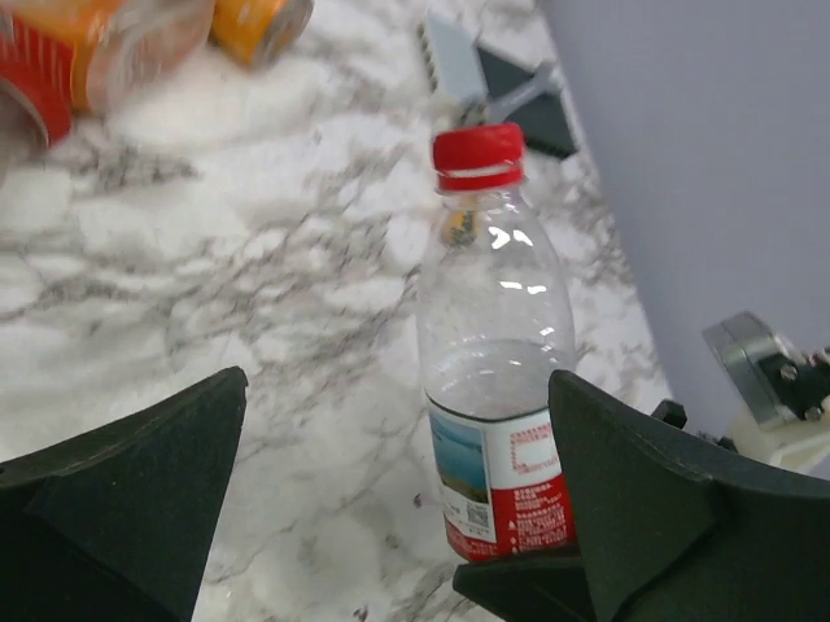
Prompt: If a scanner bar swept this photo starting at its right side, which would it pass over sooner, the red cap @ (476, 158) or the orange bottle @ (254, 29)?
Response: The red cap.

Prompt: If a spotlight crossed the photo starting at the left edge, would it light the orange bottle @ (254, 29) before or after lighting the centre?
Response: Before.

Prompt: A graduated filter darkens the photo progressively toward its bottom edge. Which of the orange bottle @ (254, 29) or the red cap @ (476, 158) gets darkened more?
Response: The red cap.

